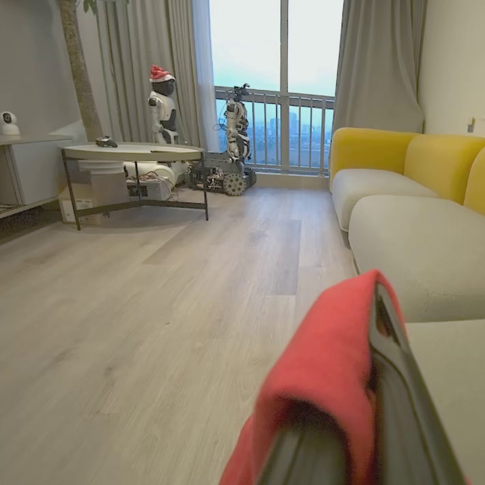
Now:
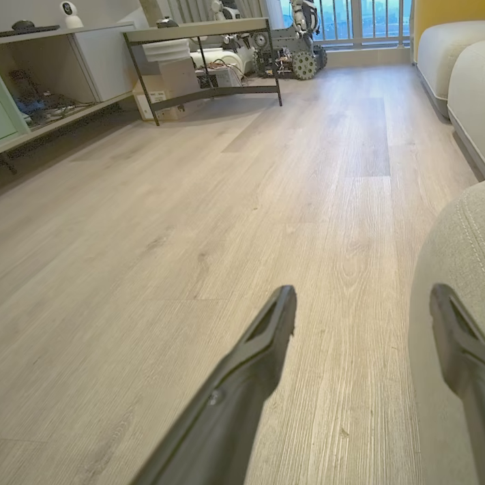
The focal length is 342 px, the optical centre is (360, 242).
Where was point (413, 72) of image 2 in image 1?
[329, 200]
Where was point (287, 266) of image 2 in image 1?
[191, 380]
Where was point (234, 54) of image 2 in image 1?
[168, 168]
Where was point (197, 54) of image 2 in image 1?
[131, 163]
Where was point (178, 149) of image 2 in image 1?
[96, 258]
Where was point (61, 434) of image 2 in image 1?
out of view
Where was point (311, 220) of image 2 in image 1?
[220, 336]
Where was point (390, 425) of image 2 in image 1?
out of view
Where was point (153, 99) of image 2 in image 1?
[79, 205]
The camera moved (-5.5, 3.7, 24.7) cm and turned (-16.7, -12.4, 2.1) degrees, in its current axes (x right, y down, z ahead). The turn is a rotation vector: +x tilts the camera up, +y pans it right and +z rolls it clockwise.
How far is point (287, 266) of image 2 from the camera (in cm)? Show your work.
Same point in image 1: (191, 380)
Lens distortion: small
With the camera's turn undone = (191, 380) rotated by (16.7, 12.4, -2.1) degrees = (286, 271)
Disparity in y = 271 - 266 = 5 px, too small to triangulate
Depth ≈ 82.2 cm
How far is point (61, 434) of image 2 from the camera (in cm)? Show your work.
Same point in image 1: out of view, so can't triangulate
Depth ≈ 51.7 cm
